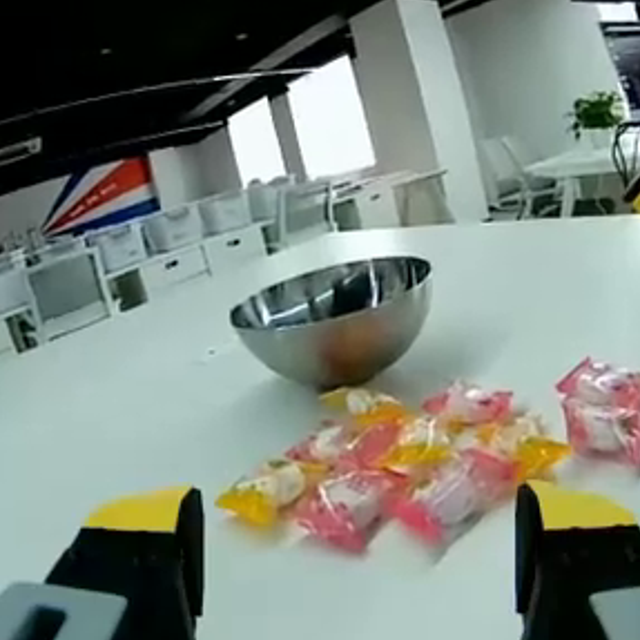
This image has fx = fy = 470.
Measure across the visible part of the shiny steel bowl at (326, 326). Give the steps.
Real size ~ 15.9 cm
Edge pixels: (249, 349), (429, 304)
Size in pixels = sqrt((429 - 249)**2 + (349 - 304)**2) = 186 px
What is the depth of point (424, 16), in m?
4.262
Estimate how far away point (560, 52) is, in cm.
417.4
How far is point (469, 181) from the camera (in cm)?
453.7
